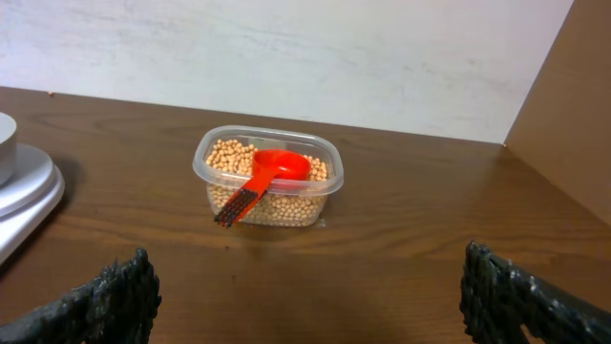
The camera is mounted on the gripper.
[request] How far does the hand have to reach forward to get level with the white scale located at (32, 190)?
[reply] 18.0 centimeters
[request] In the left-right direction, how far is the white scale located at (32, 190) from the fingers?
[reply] left 25.4 centimeters
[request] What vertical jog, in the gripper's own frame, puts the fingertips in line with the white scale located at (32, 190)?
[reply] down 6.6 centimeters
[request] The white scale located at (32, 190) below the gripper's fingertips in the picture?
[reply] no
